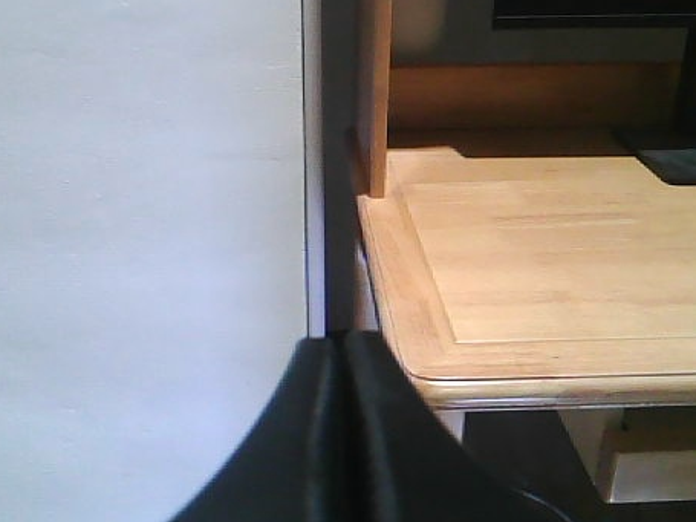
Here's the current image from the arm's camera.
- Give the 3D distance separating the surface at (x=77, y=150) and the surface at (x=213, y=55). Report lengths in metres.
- Roughly 0.161 metres.
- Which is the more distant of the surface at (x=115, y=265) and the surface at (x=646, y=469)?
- The surface at (x=115, y=265).
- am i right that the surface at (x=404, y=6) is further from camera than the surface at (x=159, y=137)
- Yes.
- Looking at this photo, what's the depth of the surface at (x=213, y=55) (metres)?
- Roughly 0.677 metres.
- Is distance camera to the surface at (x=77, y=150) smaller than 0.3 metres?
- No.
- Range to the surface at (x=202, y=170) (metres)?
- Roughly 0.727 metres.
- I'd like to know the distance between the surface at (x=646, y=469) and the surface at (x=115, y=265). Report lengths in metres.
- Roughly 0.512 metres.
